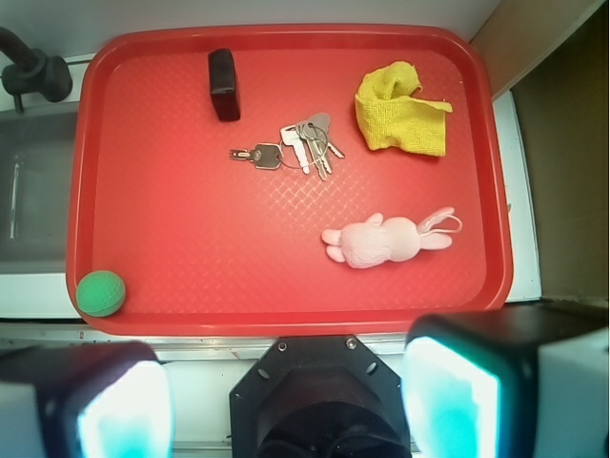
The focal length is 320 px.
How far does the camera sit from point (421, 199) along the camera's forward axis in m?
0.303

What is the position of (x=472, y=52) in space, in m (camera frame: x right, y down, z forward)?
(0.189, -0.187, 0.308)

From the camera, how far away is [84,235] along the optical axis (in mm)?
282

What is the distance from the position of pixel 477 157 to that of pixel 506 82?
0.077 meters

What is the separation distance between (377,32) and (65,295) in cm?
40.0

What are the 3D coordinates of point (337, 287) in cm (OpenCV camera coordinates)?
(4.5, 5.0, 29.3)

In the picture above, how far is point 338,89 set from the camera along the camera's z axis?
0.312m

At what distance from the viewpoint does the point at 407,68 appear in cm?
29.7

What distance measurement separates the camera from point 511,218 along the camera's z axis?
31.8 centimetres

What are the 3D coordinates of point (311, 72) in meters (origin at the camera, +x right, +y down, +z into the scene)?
(0.022, -0.162, 0.313)

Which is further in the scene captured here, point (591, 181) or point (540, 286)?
point (540, 286)

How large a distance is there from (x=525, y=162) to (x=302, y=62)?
0.861 ft

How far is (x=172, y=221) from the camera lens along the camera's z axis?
296 mm

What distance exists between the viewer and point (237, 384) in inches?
10.43

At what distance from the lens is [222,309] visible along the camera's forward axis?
28.8cm

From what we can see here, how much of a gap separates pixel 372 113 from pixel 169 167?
198mm

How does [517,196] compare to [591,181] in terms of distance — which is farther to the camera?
[517,196]

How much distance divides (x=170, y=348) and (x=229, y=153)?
0.191 metres

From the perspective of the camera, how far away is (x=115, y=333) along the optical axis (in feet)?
0.886

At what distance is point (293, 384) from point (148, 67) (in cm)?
32.9
